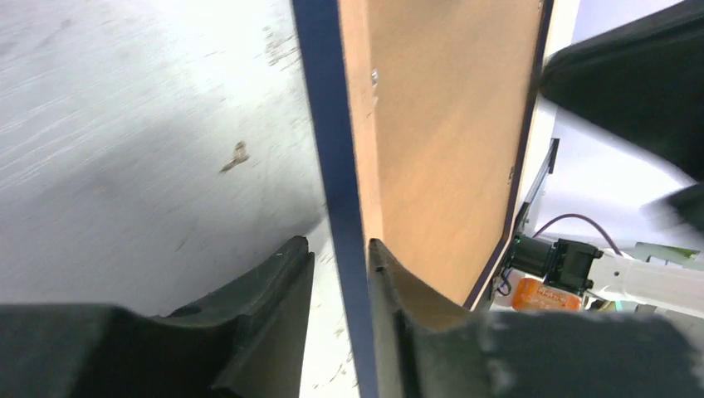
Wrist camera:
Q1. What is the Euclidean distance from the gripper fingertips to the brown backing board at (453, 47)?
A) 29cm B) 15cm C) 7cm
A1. B

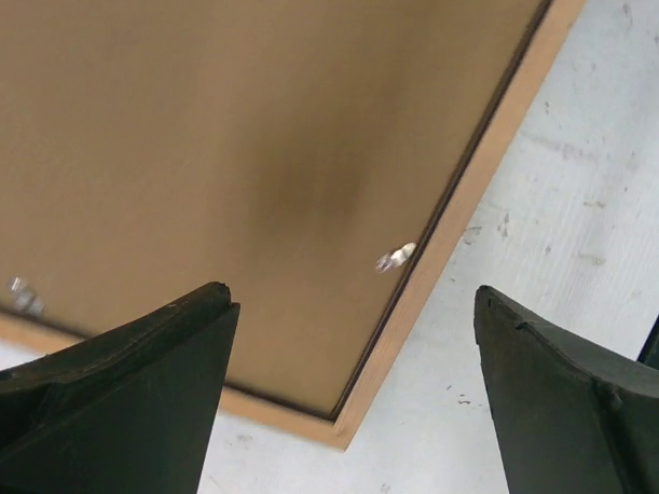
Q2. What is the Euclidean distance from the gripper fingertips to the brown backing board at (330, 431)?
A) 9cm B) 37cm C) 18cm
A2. C

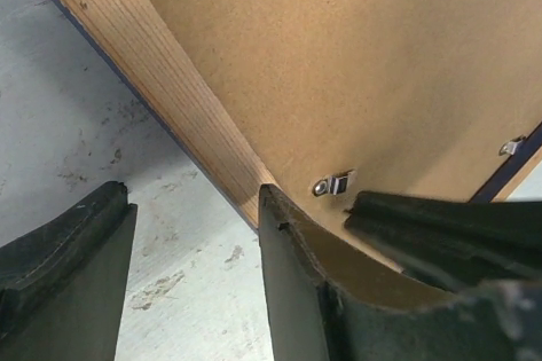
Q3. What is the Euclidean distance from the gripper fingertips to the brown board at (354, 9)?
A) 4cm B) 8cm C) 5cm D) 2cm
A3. B

